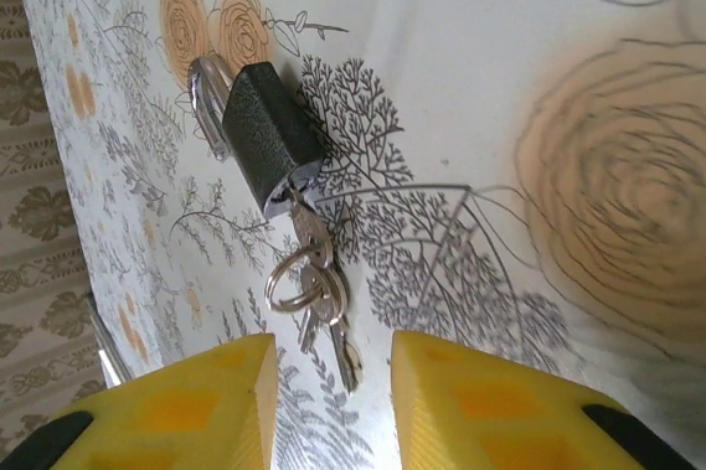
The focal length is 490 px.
In pixel coordinates with the origin at the top-left and y increasing downward, which has the smaller y value: the dark padlock located at 269,135 or the key located at 310,225?
Answer: the dark padlock
Starting a slow downward pan at the top of the picture, which would a viewer see before the other: the key located at 310,225 or the dark padlock located at 269,135?
Answer: the dark padlock
